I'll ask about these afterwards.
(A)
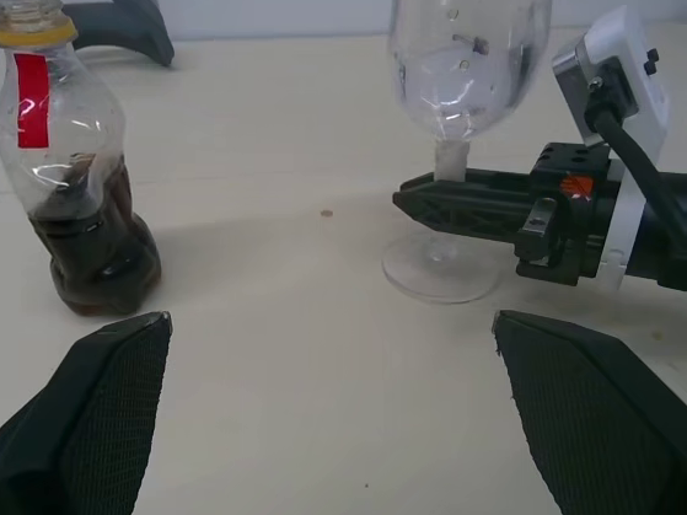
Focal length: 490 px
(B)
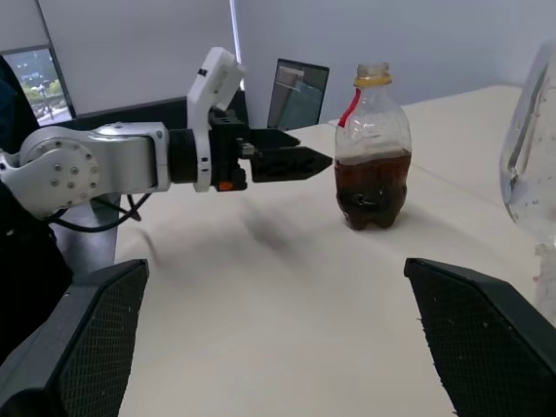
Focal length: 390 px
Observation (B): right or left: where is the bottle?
Right

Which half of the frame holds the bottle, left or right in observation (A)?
Left

